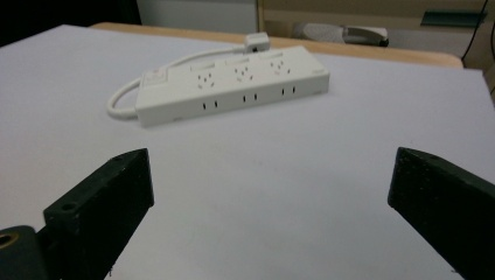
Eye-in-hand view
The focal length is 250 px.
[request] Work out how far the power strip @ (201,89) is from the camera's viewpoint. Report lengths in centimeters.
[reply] 27.4 centimeters.
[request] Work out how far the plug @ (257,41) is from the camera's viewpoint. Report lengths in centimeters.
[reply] 34.7 centimeters.
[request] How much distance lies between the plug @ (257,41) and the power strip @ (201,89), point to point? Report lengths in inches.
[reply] Roughly 4.9 inches.
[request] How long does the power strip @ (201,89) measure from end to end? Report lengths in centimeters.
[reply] Roughly 20.9 centimeters.
